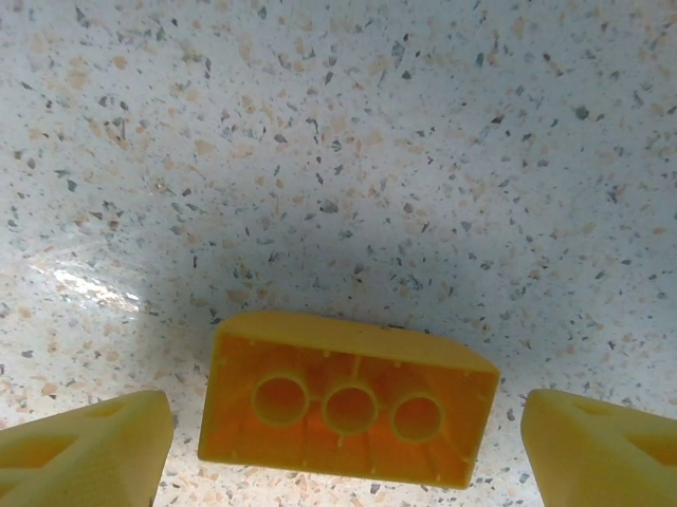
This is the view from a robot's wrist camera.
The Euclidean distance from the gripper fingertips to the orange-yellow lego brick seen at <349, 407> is 0.003 m.
